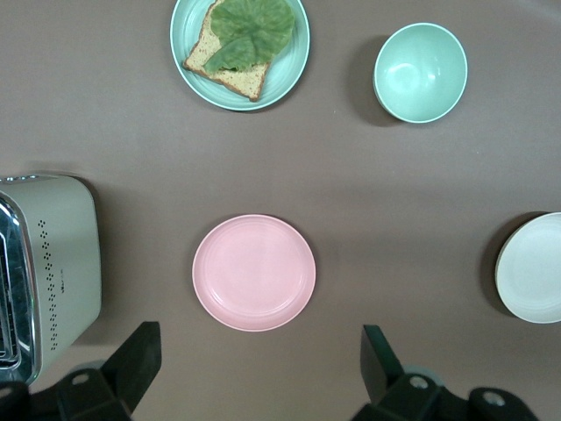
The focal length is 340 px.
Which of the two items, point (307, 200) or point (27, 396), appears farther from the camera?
point (307, 200)

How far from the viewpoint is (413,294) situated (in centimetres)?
59.4

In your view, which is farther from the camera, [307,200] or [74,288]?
[307,200]

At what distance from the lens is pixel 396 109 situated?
1.694 ft

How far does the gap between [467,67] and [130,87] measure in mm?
525

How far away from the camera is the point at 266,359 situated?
0.60 metres

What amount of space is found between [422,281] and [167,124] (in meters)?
0.50

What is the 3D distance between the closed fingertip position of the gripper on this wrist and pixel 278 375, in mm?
499

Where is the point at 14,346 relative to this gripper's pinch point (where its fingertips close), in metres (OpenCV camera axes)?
(-0.303, 0.091, 0.229)

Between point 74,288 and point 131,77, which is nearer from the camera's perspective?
point 74,288

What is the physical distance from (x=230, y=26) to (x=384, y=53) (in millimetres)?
223

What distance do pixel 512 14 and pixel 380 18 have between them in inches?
8.14

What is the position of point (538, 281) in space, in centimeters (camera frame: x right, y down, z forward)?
(44.5, 11.8, 58.6)

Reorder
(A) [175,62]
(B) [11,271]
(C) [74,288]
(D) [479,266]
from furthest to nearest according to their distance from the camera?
(D) [479,266]
(A) [175,62]
(C) [74,288]
(B) [11,271]

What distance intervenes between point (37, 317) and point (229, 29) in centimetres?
44.3

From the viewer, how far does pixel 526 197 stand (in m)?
0.57

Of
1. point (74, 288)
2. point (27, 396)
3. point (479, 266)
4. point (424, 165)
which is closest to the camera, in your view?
point (27, 396)

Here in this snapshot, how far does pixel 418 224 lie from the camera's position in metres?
0.57

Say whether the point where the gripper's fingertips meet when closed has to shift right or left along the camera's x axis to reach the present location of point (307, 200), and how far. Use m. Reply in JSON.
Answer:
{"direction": "right", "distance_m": 0.049}

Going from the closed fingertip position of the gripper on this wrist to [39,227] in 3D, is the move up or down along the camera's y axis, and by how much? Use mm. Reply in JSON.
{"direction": "up", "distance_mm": 47}

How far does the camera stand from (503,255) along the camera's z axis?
1.868 feet

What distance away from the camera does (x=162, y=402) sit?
0.60m

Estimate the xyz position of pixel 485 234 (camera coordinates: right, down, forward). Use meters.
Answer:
(0.349, 0.035, 0.582)

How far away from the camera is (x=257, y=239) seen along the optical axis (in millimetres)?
560

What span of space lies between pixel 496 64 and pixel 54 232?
2.245ft

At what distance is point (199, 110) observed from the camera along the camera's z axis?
52.2 cm

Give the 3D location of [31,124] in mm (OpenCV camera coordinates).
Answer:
(-384, -136, 512)
